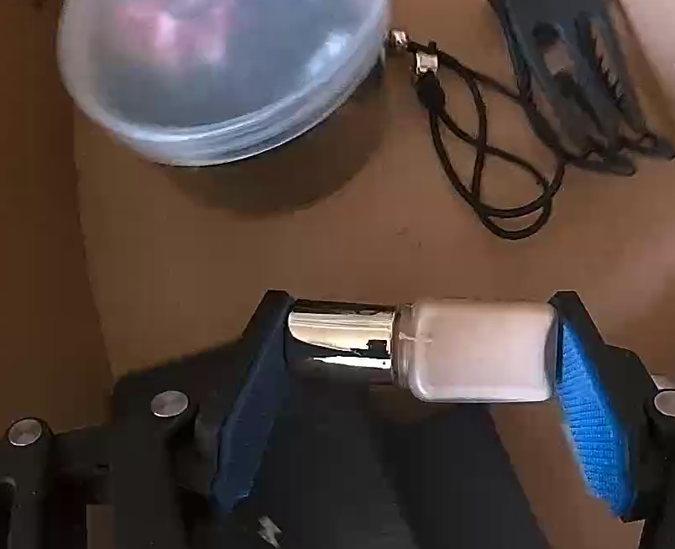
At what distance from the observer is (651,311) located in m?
0.139

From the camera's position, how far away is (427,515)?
0.130 metres

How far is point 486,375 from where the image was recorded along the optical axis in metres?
0.102

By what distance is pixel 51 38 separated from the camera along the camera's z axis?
0.155m

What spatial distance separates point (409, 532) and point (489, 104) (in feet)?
0.426

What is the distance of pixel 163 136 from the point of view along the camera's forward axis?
0.100m

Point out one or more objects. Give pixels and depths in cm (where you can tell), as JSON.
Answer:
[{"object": "cord", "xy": [491, 153]}, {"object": "small bottle", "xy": [424, 352], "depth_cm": 10.5}]

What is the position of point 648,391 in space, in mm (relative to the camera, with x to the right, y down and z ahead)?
(51, 22, 75)

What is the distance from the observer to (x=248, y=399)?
0.278 feet

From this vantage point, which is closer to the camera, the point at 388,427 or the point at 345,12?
the point at 345,12

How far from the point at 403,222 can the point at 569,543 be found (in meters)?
0.112

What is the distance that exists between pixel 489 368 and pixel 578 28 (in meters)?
0.108

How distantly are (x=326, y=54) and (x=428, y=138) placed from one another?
0.060 m

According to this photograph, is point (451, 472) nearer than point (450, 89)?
Yes

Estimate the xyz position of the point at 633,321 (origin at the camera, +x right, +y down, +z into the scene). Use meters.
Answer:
(0.089, 0.018, 0.140)

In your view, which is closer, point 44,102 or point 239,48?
point 239,48

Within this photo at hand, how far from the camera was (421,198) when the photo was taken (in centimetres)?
15.3

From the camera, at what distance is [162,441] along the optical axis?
7.2 centimetres
